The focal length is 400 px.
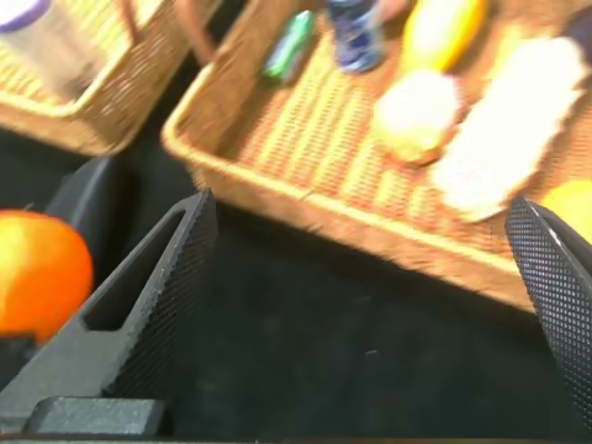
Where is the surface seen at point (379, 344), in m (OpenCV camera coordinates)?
(0.063, 0.093, 0.297)

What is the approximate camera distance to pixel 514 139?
283mm

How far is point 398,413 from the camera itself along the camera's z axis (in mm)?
274

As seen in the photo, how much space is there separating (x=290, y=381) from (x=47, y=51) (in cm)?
34.1

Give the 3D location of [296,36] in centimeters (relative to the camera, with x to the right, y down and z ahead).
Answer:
(0.1, -18.8, 40.7)

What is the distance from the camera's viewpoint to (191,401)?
0.307 metres

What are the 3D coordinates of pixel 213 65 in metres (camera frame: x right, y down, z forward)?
(-0.069, -0.132, 0.348)

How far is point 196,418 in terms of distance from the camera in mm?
301

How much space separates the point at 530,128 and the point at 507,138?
0.061 feet

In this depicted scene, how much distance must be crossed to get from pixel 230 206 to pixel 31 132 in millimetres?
229

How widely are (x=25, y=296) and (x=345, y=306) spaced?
20.6 centimetres

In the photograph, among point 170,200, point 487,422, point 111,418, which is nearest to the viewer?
point 111,418

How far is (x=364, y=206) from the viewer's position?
0.342 m

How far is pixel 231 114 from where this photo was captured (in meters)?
0.390

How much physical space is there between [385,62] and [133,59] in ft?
0.792

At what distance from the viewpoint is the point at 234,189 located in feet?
1.092

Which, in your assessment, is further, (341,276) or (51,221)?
(341,276)

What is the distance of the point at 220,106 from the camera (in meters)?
0.373

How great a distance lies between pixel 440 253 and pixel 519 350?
0.326 feet

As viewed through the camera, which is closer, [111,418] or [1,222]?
[111,418]

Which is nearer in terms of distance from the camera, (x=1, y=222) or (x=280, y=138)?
(x=1, y=222)

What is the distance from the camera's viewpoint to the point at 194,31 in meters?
0.332

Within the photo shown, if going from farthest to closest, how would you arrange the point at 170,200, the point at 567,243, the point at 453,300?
the point at 170,200
the point at 453,300
the point at 567,243
